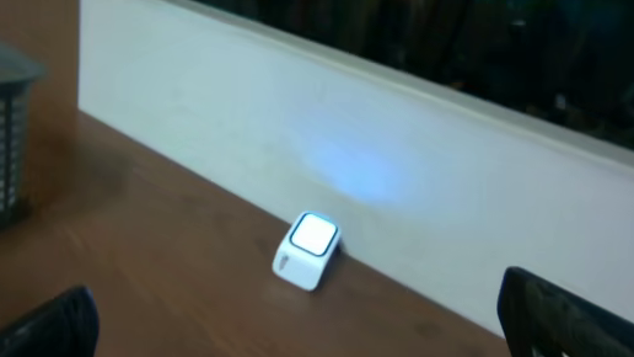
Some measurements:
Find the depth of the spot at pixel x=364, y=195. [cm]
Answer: 77.6 cm
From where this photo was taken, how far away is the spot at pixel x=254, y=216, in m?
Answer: 0.857 m
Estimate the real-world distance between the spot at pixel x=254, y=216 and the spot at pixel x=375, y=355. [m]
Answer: 0.369 m
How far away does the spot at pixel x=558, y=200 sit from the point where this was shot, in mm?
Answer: 639 mm
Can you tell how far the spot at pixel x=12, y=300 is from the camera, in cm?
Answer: 52.9 cm
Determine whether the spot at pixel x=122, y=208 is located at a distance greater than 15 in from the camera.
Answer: yes
